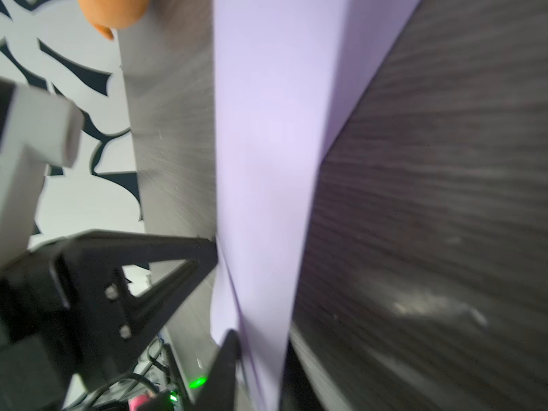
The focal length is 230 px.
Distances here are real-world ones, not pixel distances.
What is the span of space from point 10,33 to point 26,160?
19.29 inches

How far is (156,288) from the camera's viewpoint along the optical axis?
137 millimetres

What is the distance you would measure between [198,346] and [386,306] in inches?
9.64

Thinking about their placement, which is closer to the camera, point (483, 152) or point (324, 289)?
point (483, 152)

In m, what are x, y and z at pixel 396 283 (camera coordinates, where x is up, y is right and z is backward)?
(-0.019, 0.032, -0.064)

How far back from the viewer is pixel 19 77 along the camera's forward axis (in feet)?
1.22

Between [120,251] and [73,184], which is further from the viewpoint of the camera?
[73,184]

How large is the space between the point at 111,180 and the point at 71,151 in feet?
1.52

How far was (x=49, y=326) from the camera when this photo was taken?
0.293ft

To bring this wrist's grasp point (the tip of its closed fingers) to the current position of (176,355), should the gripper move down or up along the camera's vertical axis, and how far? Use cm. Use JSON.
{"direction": "down", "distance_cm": 18.2}

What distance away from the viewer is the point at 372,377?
74 mm

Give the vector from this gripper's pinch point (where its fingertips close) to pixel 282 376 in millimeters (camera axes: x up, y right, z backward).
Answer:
(5, 10, 26)

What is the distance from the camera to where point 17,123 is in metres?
0.09

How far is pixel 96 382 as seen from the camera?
10.5 cm

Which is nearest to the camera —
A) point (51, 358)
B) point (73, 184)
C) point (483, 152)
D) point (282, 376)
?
point (483, 152)

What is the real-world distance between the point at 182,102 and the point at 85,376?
0.550 feet

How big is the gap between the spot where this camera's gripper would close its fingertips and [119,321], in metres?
0.07

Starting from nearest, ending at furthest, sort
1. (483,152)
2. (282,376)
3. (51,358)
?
1. (483,152)
2. (282,376)
3. (51,358)

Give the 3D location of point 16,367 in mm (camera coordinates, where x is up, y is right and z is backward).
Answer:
(-57, -96, -78)

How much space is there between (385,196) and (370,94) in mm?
25

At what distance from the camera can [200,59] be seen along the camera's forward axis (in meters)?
0.13

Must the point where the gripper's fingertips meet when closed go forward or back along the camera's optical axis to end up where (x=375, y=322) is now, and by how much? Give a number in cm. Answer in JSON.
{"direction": "back", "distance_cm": 2.3}

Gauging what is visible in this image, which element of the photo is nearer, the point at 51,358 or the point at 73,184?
the point at 51,358

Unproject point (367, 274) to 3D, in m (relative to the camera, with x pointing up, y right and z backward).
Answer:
(-0.019, 0.027, -0.070)

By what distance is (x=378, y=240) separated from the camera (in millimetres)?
66

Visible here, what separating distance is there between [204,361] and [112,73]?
0.53 m

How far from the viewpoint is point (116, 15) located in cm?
18.4
